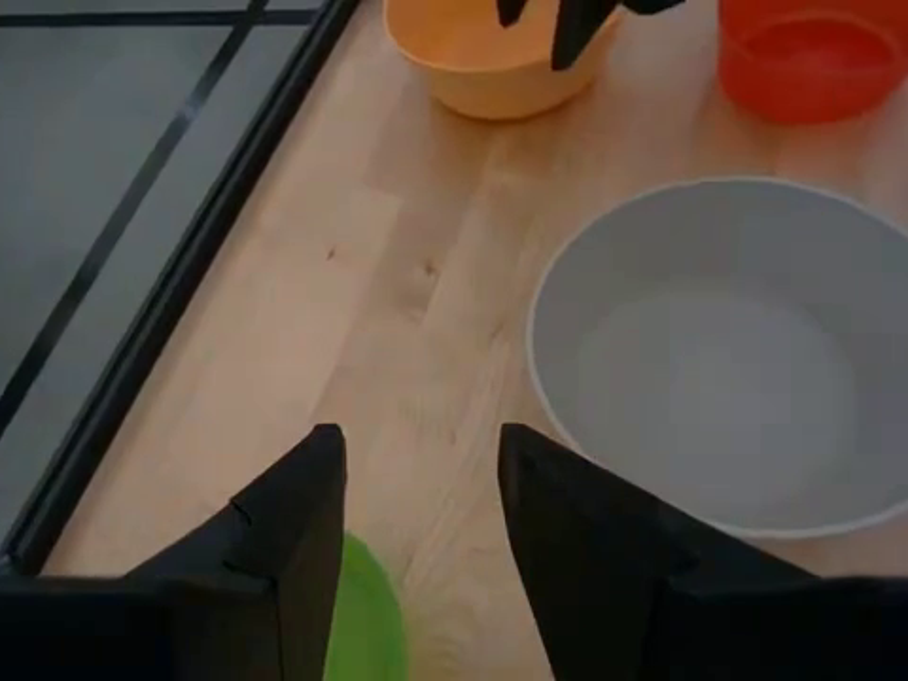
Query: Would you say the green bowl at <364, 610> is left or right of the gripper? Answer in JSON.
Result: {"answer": "left"}
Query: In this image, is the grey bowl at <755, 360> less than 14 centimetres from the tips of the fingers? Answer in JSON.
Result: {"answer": false}
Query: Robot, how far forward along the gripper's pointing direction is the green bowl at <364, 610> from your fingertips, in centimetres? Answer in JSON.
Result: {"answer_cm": 14.3}
